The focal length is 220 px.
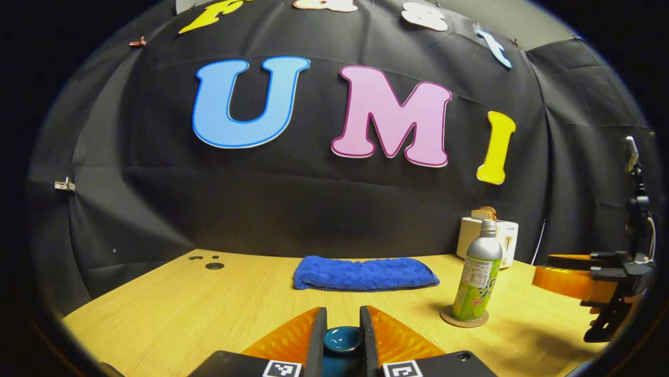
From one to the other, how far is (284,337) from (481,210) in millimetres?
810

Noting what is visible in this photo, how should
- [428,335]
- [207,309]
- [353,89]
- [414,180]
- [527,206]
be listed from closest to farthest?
[428,335] → [207,309] → [353,89] → [414,180] → [527,206]

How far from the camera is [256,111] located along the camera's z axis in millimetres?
535

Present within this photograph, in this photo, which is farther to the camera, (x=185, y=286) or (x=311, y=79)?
(x=311, y=79)

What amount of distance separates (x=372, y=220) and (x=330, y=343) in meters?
0.58

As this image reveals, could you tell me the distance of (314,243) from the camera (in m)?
0.64

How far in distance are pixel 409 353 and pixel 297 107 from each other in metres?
0.62

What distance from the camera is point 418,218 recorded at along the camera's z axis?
67.9 centimetres

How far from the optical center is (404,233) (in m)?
0.68

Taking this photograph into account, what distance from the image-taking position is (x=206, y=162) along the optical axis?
0.54 metres

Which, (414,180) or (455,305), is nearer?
(455,305)

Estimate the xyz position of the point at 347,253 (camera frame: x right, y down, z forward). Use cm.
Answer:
(4.0, 23.3, 65.8)

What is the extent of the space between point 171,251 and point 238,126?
0.52 metres

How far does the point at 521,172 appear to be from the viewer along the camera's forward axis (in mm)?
716

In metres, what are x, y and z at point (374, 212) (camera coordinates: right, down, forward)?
(0.121, 0.084, 0.650)

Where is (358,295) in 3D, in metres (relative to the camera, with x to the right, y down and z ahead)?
(0.047, 0.255, 0.402)

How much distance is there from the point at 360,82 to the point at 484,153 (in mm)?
546

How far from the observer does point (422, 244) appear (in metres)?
0.70

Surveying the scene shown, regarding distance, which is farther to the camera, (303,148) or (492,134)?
(492,134)

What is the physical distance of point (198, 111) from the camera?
0.49 meters

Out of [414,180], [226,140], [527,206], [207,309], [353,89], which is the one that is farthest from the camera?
[527,206]

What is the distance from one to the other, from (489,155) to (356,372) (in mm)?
891

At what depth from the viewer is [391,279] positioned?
442mm
